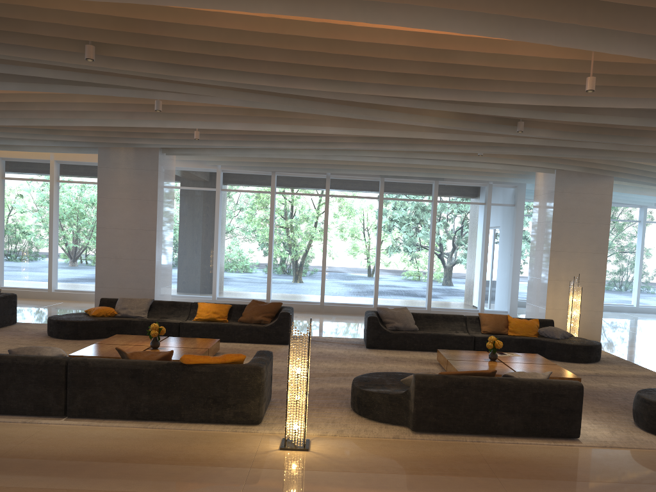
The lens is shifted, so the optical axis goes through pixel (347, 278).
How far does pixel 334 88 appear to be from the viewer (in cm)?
630

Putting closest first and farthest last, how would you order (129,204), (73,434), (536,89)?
(73,434)
(536,89)
(129,204)

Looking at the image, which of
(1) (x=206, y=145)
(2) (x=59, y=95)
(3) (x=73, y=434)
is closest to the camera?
(3) (x=73, y=434)

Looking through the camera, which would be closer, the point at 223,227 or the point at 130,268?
the point at 130,268

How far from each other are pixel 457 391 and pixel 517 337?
4.83 metres

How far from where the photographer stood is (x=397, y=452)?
16.6ft

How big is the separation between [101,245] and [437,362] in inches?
294

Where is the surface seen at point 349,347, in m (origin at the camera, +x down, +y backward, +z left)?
(1.20, -9.89, -0.03)

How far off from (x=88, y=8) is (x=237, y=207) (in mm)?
9347

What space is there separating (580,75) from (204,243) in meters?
10.6

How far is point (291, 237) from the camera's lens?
14.6m

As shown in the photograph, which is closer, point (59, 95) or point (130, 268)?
point (59, 95)

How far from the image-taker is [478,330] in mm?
10405

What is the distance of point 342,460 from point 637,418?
11.1ft

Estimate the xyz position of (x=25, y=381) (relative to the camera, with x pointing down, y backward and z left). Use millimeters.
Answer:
(980, -5423, 3071)

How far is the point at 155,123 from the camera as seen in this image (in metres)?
9.01

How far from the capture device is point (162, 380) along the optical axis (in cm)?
545

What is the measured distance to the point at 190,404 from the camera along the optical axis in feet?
18.0

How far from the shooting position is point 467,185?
14.6 meters

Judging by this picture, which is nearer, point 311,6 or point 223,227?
point 311,6

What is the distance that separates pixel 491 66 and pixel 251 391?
412cm

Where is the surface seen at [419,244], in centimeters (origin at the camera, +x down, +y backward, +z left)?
(-89, -1472, -187)

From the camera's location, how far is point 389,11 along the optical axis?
4.30 m
